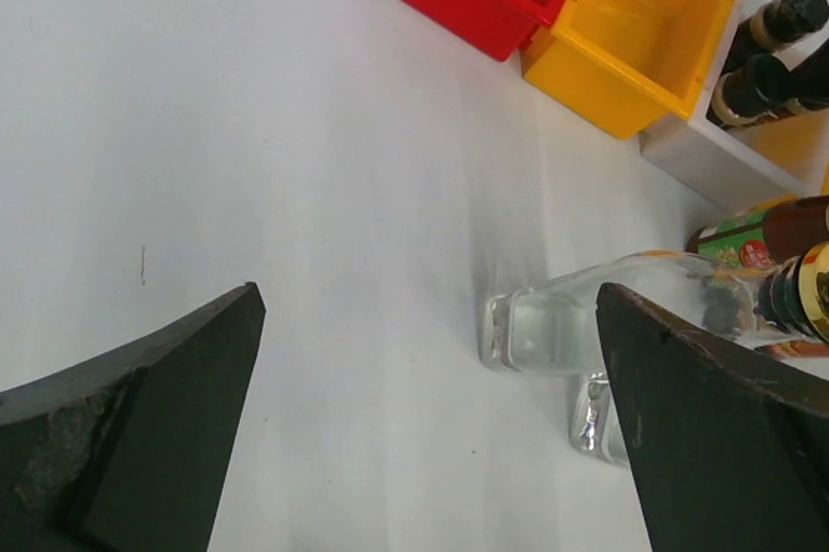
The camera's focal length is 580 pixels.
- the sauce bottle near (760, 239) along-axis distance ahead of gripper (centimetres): 17.4
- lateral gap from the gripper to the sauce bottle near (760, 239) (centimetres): right by 23.5
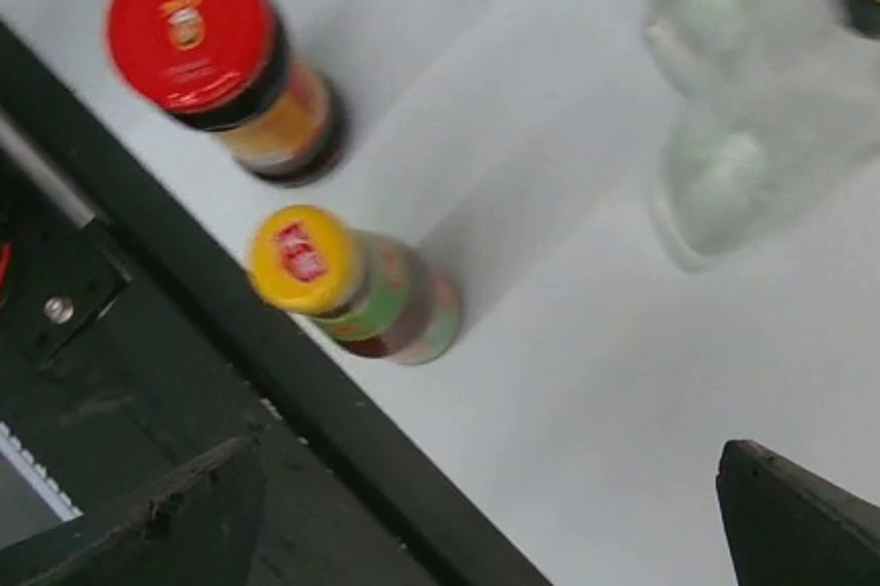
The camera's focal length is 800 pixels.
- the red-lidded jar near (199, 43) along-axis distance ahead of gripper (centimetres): 20.1
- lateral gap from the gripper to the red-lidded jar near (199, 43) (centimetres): left by 11.1
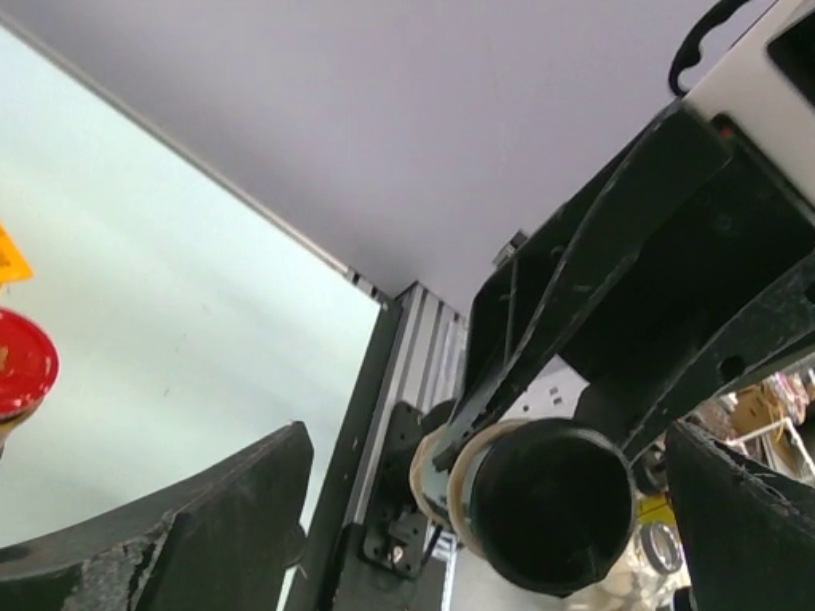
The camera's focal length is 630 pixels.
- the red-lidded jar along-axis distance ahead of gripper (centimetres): 13.6
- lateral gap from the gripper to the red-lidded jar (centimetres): left by 25.5
